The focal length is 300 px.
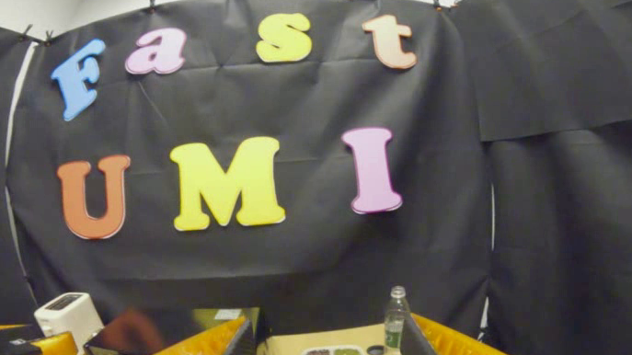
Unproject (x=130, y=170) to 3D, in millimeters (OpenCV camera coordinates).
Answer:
(-612, -43, 839)

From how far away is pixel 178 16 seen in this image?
91.0cm

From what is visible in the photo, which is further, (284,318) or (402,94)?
(402,94)

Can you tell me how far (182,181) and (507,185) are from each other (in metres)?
1.074

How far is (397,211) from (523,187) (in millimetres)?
443

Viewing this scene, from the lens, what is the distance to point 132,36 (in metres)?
0.867

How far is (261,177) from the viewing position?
2.999ft

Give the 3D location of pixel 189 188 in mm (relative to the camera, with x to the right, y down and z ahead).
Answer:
(-401, 30, 876)

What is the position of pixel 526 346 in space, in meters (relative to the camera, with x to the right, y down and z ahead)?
(0.712, 0.618, 0.643)

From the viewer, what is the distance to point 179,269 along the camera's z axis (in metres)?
0.828

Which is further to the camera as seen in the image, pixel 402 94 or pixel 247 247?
pixel 402 94

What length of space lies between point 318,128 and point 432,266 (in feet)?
2.160

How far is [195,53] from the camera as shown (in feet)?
2.997

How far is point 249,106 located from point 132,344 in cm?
83.2

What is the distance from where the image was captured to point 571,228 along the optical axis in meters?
0.589

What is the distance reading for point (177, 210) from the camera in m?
0.862

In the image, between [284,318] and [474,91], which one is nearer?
[284,318]

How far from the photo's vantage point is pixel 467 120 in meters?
0.982

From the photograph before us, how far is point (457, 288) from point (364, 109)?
794 mm

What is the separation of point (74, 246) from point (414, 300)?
1.224 meters

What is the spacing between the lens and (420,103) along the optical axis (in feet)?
3.190
